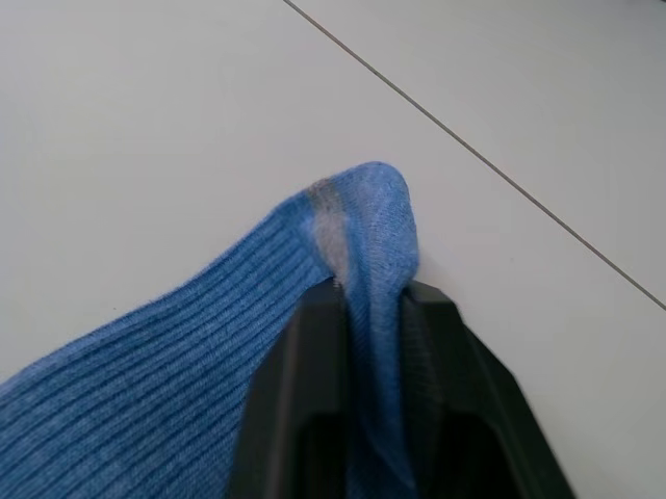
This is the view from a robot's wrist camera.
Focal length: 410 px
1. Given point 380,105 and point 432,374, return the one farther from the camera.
point 380,105
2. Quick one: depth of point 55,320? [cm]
8.7 cm
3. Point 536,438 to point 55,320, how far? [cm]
9.5 cm
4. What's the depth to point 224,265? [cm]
9.9 cm
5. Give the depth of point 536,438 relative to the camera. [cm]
5.9 cm
